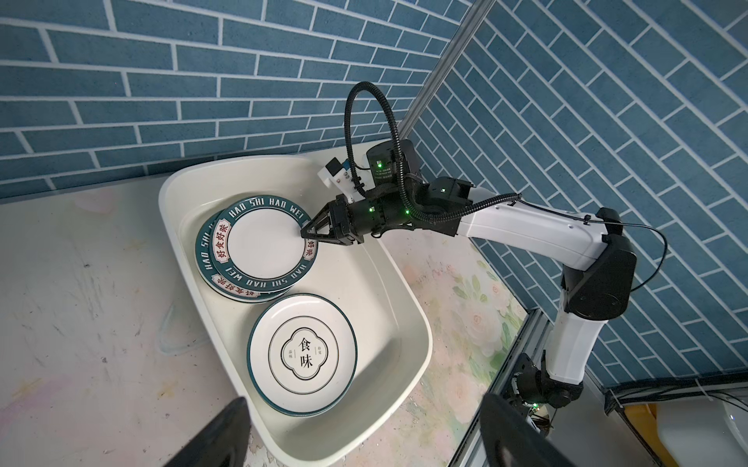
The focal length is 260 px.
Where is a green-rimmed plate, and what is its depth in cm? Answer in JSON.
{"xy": [263, 257], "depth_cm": 48.1}
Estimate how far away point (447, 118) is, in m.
0.850
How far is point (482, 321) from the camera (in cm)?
69.6
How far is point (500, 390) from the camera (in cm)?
61.0
